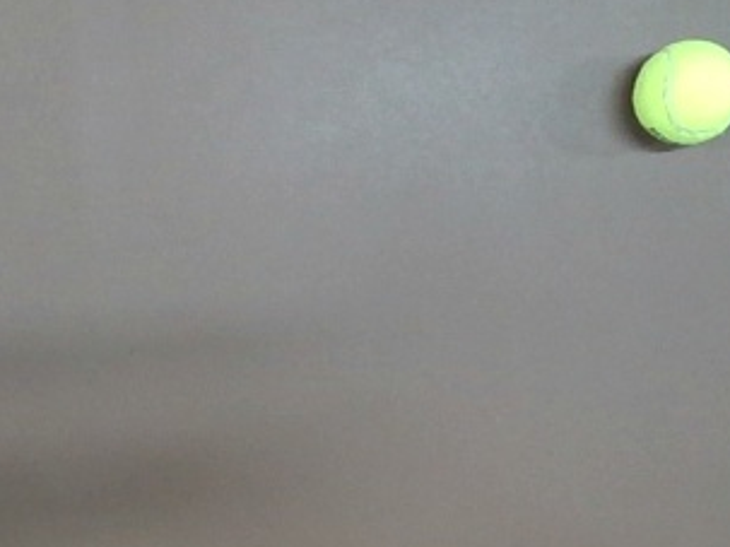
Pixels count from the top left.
[request] Compute the depth of point column 610, row 27 in camera coordinates. In centimetres, please. A rough figure will do.
[reply] 66 centimetres
[request] From the camera, how far is point column 246, row 459 (centimetres)? A rough figure will do.
[reply] 67 centimetres
[request] What's the z-distance of point column 405, row 133 from the camera (centimetres)? A rough figure will do.
[reply] 66 centimetres
[request] From this vantage point, how far off is point column 92, row 454 (centimetres)? A rough figure will do.
[reply] 66 centimetres
[request] From this vantage point, how far off is point column 165, row 449 (centimetres)? A rough figure will do.
[reply] 66 centimetres
[request] the depth at point column 586, row 418 (centimetres)? A rough figure will do.
[reply] 69 centimetres
[request] How far apart, point to point, are point column 504, row 326 and point column 165, row 449 (centimetres)? A rough figure will do.
[reply] 26 centimetres
